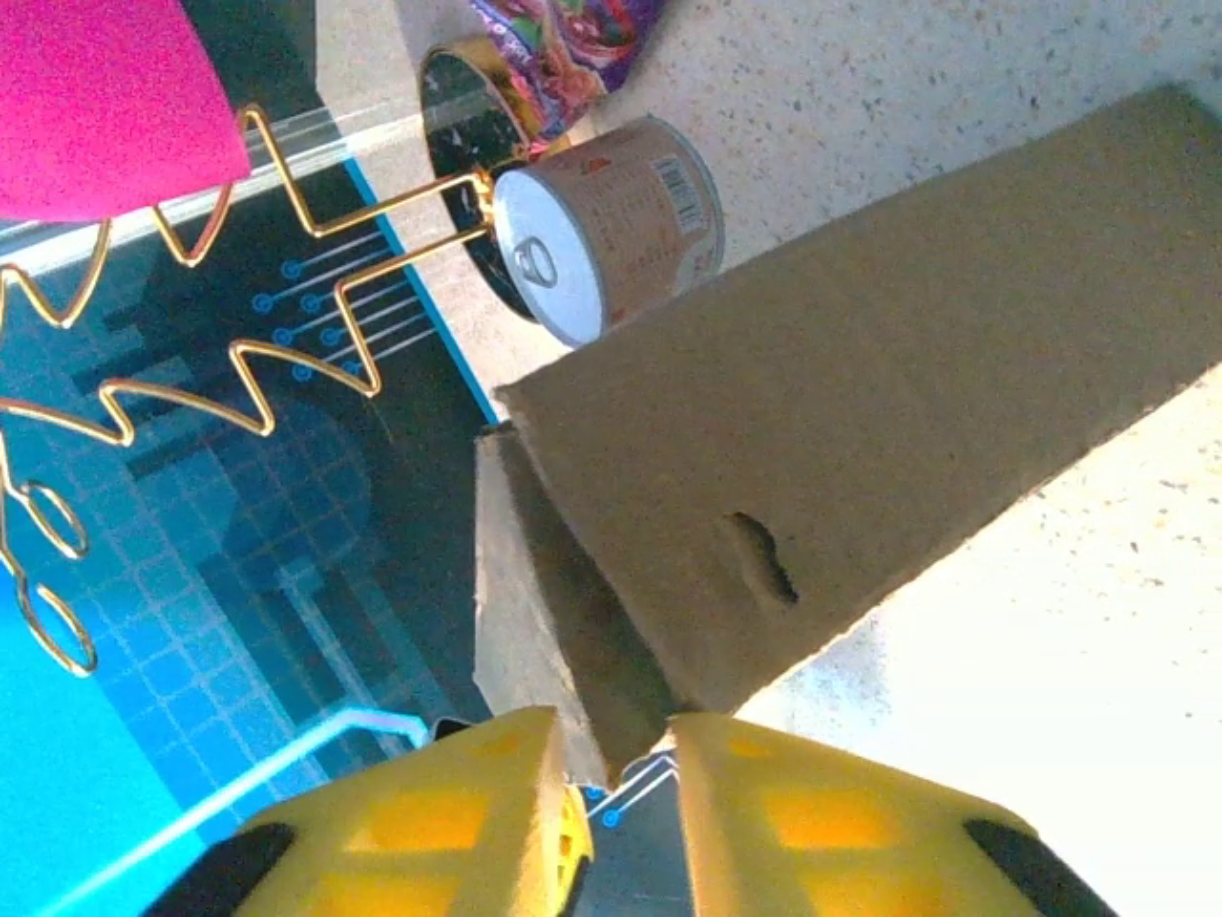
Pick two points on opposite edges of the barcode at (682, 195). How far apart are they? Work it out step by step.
Actual span ≈ 2.9 cm
Opposite edges: (666, 158), (697, 230)
Apparent span = √((697 − 666)² + (230 − 158)²) = 78 px
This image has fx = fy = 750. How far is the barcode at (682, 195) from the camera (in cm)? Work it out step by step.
Depth = focal length × actual span ÷ apparent span = 750 × 2.9 ÷ 78 = 27.9 cm
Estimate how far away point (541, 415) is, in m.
0.099
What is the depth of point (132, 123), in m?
0.247
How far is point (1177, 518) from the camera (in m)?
0.198
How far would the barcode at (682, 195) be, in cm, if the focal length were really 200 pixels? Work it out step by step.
Depth = focal length × actual span ÷ apparent span = 200 × 2.9 ÷ 78 = 7.4 cm
